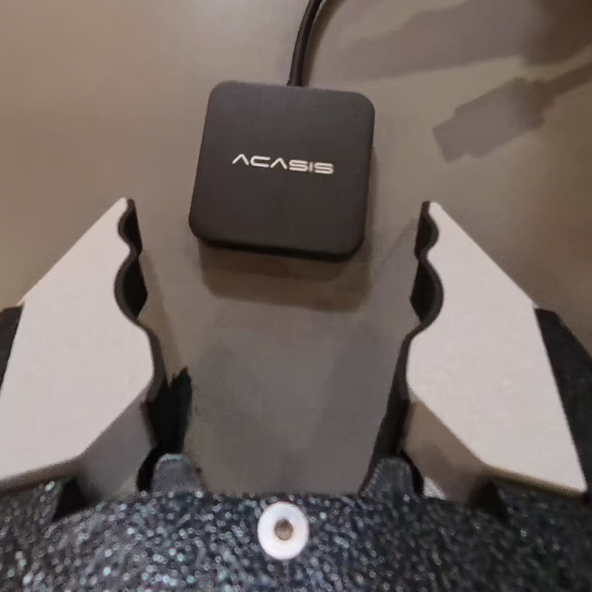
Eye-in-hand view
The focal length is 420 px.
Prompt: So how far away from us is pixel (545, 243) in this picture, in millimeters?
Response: 154 mm

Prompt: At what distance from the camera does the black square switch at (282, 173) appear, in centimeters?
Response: 14.1 cm

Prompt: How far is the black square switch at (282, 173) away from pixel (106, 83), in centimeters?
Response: 8.5 cm

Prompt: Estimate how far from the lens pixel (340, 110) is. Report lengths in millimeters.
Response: 143 mm

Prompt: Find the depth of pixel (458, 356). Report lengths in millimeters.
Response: 80 mm

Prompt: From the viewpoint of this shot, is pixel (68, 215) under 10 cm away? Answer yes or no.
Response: no

